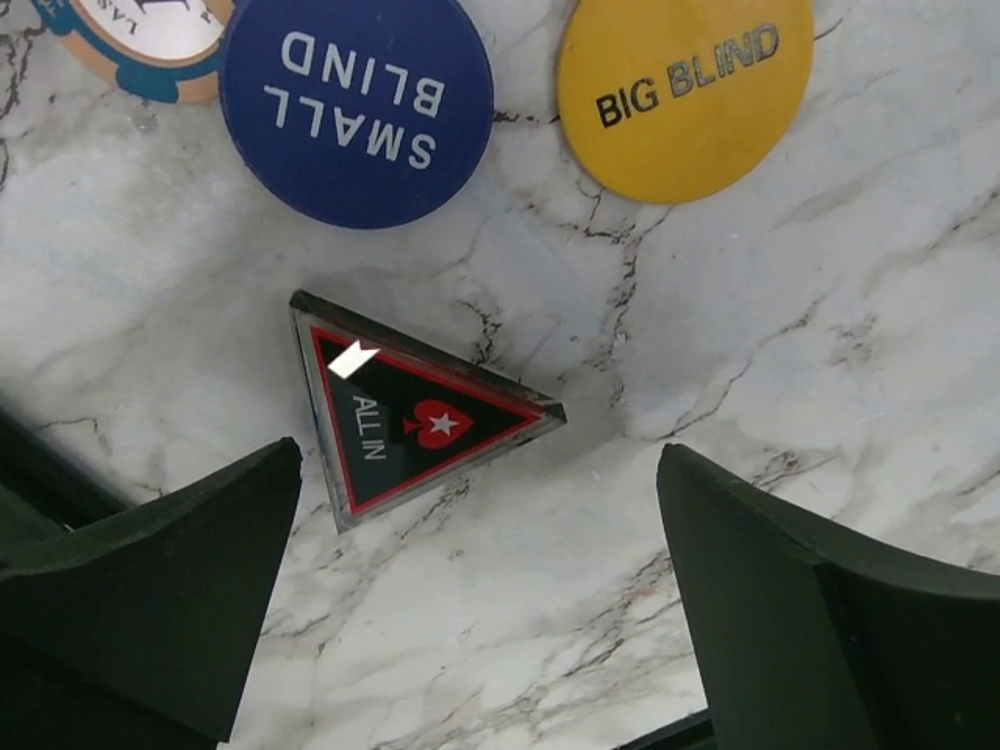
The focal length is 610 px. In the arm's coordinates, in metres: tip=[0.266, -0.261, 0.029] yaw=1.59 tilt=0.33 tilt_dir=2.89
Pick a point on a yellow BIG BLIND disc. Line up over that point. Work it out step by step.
Yellow BIG BLIND disc: pixel (678, 89)
Going straight down, the gripper lands at: (476, 442)
Gap right in the picture ≈ 0.041 m
Gap up in the picture ≈ 0.081 m
Picture right, in the arm's axes = (cos(yaw), sin(yaw)) = (cos(1.59), sin(1.59)) = (-0.019, 1.000)
Picture up, in the arm's axes = (-sin(yaw), cos(yaw)) = (-1.000, -0.019)
Move = gap right × picture right + gap up × picture up = 0.041 × (-0.019, 1.000) + 0.081 × (-1.000, -0.019) = (-0.082, 0.039) m
New position = tip + move = (0.266, -0.261) + (-0.082, 0.039) = (0.184, -0.222) m
Length of the move = √((-0.082)² + 0.039²) = 0.091 m
Lined up before the move (within 0.02 m)? 0.091 ≥ 0.02, so no
